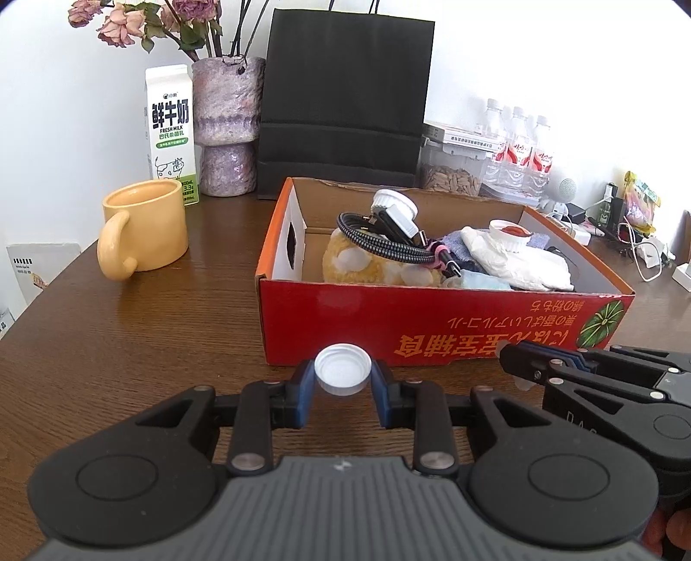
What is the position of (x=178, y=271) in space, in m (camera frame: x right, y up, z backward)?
(-0.172, 0.018, -0.304)

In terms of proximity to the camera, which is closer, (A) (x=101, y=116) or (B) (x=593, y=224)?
(A) (x=101, y=116)

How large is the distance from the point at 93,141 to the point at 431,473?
83.1 centimetres

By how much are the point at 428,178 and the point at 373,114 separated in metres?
0.139

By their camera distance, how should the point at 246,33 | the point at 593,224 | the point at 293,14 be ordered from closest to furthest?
the point at 293,14
the point at 246,33
the point at 593,224

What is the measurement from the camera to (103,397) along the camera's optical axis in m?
0.165

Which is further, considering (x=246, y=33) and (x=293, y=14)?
(x=246, y=33)

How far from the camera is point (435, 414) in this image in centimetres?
8.0

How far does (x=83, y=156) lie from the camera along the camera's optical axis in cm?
52.5

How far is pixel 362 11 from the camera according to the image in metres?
0.417

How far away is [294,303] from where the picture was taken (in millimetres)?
180

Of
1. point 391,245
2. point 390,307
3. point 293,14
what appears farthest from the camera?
point 293,14

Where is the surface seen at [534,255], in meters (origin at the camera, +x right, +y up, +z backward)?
(0.176, 0.030, -0.259)

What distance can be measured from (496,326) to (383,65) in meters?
0.412

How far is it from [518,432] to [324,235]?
348mm

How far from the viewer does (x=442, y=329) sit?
20.1cm

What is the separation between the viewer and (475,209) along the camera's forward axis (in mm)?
392

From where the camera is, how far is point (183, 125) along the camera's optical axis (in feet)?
1.301

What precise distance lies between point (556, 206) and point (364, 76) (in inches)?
19.18

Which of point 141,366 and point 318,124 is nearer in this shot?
point 141,366

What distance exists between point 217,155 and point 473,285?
44.7cm

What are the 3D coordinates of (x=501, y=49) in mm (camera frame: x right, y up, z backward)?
(312, 473, -448)

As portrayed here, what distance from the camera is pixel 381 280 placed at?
252 mm
